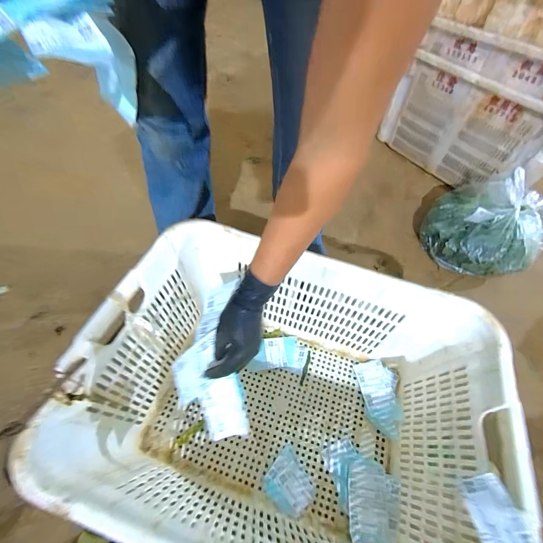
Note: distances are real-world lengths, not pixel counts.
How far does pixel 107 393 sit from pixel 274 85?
0.59 metres

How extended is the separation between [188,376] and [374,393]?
17.80 inches

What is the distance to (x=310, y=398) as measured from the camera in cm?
63.6

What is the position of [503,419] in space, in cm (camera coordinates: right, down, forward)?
(32.0, 20.4, 38.0)

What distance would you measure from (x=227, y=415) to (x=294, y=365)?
29.2 cm

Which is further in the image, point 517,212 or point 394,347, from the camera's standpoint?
point 517,212

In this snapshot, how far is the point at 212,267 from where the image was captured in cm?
60.7

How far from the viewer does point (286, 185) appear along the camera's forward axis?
1.006 feet

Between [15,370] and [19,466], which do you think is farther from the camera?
[15,370]

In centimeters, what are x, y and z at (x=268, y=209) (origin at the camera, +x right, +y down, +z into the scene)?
(-1.3, -23.5, 105.1)

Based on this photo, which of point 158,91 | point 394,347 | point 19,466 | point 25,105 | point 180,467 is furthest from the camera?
point 25,105

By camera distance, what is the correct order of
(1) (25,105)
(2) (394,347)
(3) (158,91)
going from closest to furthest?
(3) (158,91)
(2) (394,347)
(1) (25,105)

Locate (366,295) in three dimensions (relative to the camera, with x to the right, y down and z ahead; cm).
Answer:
(18.1, 4.5, 52.2)

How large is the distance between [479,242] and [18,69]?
103.3 centimetres

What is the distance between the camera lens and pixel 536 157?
2.779ft

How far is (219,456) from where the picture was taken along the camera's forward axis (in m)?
0.56

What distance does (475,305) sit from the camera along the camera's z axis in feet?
1.50

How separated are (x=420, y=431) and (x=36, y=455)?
608 mm

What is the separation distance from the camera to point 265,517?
1.606 ft

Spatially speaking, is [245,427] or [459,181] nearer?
[245,427]

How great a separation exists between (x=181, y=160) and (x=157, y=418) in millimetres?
540

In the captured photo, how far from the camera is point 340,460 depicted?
0.57m

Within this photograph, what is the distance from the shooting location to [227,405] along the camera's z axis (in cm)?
40.3
